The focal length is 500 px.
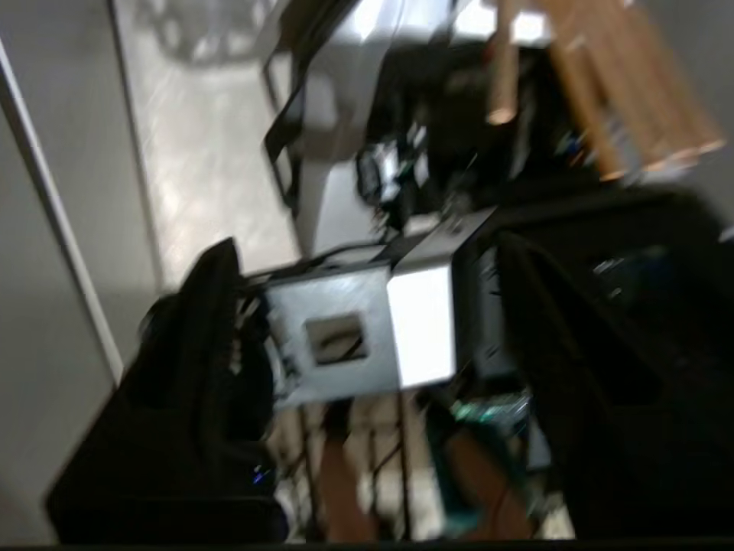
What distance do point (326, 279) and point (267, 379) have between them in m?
0.101

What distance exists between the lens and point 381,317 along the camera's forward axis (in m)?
0.442

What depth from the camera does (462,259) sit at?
0.421 meters

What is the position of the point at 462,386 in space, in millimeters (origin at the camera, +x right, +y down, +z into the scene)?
(89, 107, 483)

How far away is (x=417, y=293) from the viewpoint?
42.7cm

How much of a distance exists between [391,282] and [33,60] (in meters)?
0.376

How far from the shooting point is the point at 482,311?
43.9 cm

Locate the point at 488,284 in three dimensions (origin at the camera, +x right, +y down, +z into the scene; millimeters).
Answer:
(100, 8, 425)

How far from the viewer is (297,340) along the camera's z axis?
449 mm

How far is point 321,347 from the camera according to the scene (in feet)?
1.486

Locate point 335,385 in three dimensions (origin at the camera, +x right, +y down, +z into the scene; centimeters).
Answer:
(-3.2, 10.6, 47.3)

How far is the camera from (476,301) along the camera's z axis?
1.429 feet

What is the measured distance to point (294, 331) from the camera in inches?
17.48

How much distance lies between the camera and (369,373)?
469 millimetres
